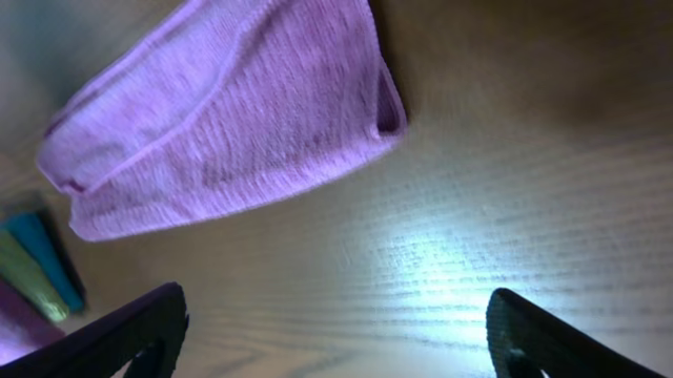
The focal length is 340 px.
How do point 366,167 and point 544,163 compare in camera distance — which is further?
point 366,167

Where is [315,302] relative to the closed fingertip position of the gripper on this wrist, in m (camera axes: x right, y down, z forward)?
(-0.011, 0.040, 0.126)

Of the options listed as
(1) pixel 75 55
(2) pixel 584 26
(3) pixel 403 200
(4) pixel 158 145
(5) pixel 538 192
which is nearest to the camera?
(2) pixel 584 26

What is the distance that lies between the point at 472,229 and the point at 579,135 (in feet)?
0.190

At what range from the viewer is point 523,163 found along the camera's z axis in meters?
0.143

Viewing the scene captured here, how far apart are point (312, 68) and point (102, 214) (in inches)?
8.69

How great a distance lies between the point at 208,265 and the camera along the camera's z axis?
26.3 centimetres

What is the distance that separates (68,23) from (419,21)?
0.279 meters

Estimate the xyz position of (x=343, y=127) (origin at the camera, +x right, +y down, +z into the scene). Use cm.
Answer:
(0.5, -2.9, 16.3)

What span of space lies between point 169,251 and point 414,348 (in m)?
0.207

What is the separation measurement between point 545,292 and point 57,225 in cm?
45.6

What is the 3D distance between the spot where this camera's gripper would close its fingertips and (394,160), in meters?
0.094

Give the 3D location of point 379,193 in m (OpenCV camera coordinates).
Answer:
(0.024, 0.003, 0.179)

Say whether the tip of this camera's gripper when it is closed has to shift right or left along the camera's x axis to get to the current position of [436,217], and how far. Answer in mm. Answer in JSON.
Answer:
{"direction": "right", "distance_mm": 51}

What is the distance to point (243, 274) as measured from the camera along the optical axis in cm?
24.7

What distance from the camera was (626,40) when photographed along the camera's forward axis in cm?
11.8

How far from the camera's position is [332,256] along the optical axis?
0.204 m

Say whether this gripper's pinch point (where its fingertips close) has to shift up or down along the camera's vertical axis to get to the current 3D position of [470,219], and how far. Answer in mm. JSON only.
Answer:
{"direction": "up", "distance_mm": 20}

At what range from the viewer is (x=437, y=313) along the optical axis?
18.1 cm

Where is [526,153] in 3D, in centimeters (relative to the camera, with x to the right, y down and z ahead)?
(8.1, -1.4, 14.2)

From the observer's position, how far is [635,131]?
123mm

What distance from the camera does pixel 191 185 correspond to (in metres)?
0.229

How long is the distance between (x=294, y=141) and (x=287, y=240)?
0.229 ft

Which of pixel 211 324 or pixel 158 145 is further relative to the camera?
pixel 211 324

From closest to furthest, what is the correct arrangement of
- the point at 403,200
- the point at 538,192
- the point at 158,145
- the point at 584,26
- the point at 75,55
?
the point at 584,26
the point at 538,192
the point at 403,200
the point at 158,145
the point at 75,55

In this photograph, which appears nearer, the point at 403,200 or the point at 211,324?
the point at 403,200

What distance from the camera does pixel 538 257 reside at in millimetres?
150
